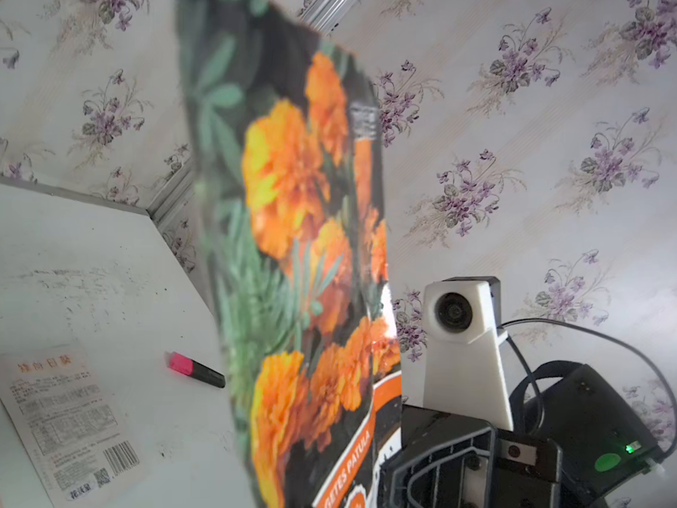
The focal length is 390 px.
Operator: Moving the white printed packet near [70, 430] the greatest distance sideways to touch a side border, which border, left or right, would it touch?
Robot: right
Operator: If only the left half of the picture were kept, would the white printed packet near [70, 430] be cropped out?
Robot: no
